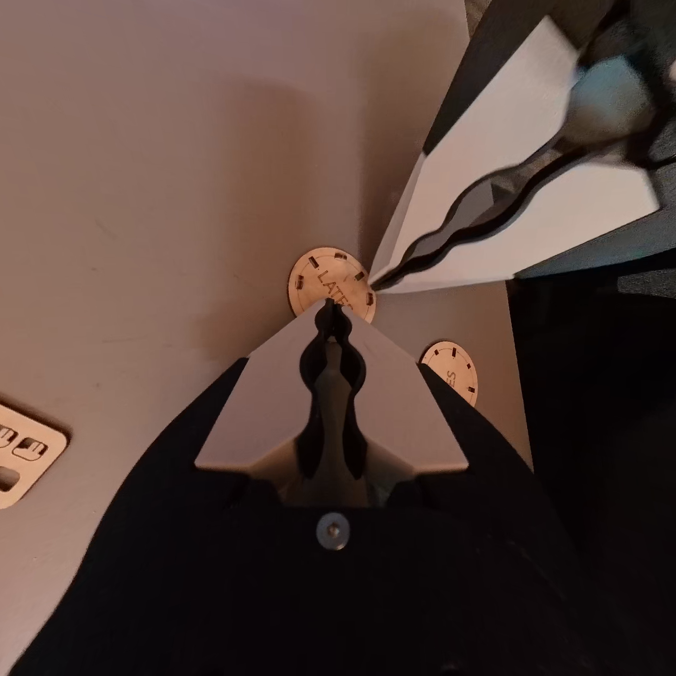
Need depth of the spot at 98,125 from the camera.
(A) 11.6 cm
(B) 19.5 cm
A
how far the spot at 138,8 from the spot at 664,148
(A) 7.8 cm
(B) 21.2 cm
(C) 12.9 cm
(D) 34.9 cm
B
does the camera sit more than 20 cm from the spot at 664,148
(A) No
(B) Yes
A
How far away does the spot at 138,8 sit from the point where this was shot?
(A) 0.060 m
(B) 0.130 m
B
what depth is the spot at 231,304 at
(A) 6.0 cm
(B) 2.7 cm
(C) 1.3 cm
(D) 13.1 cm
D
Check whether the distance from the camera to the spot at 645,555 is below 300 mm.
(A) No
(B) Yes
B
